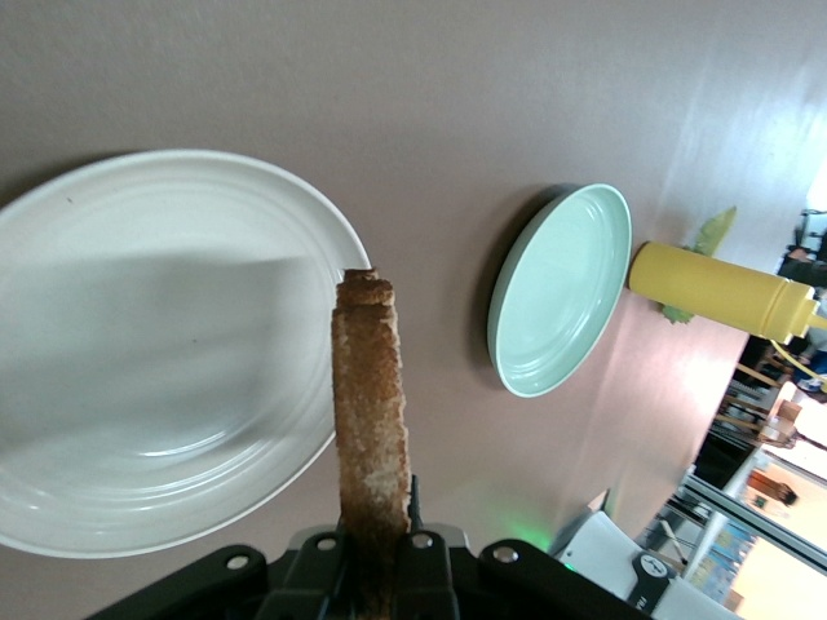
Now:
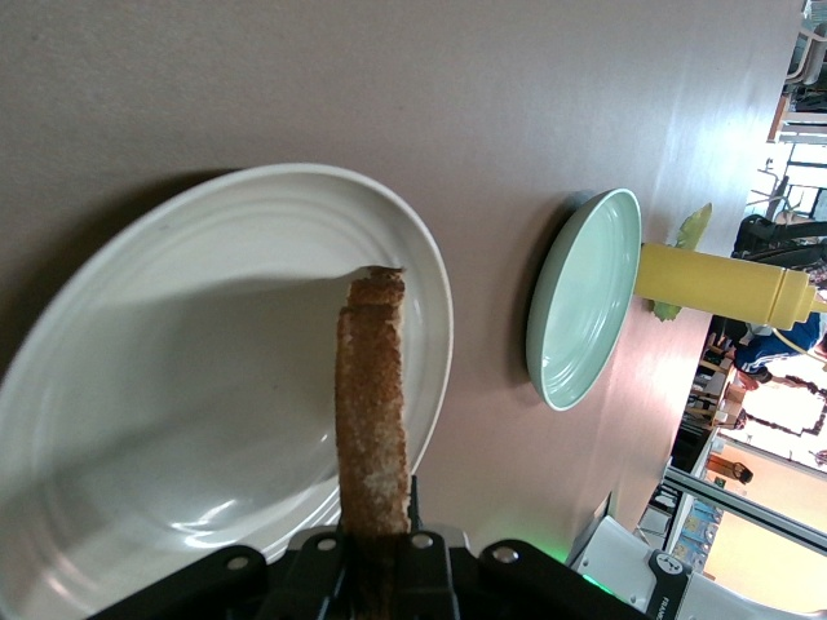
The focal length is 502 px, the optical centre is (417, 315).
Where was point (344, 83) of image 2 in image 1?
[270, 74]
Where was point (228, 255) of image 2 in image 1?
[144, 220]
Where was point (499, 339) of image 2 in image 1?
[457, 321]
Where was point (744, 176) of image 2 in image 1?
[800, 179]
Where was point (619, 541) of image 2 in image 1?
[607, 538]
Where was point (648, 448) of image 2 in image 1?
[660, 452]
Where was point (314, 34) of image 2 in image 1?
[237, 30]
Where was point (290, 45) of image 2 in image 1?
[211, 40]
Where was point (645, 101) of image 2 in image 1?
[649, 96]
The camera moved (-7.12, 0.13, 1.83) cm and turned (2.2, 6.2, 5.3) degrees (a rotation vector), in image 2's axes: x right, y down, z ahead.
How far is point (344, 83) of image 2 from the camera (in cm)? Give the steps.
Match in image 1: (270, 74)
Lens distortion: small
Corrected for the turn = (270, 74) rotated by (-2.2, -6.2, -5.3) degrees = (190, 105)
Shift in x = 190 - 344 = -154 px
Pixels from centre = 190 - 417 = -227 px
Depth = (focal length × move right - pixels from centre × move ahead) / shift = (502 × (-7.12) - (-227) × 1.83) / (-154) = (-3574.24 - (-415.41)) / (-154) = -3158.83 / (-154) = 20.5 cm
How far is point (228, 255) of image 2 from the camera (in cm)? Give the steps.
Match in image 1: (144, 220)
Lens distortion: small
Corrected for the turn = (144, 220) rotated by (-2.2, -6.2, -5.3) degrees = (63, 264)
Shift in x = 63 - 228 = -165 px
Pixels from centre = 63 - 417 = -354 px
Depth = (focal length × move right - pixels from centre × move ahead) / shift = (502 × (-7.12) - (-354) × 1.83) / (-165) = (-3574.24 - (-647.82)) / (-165) = -2926.42 / (-165) = 17.7 cm
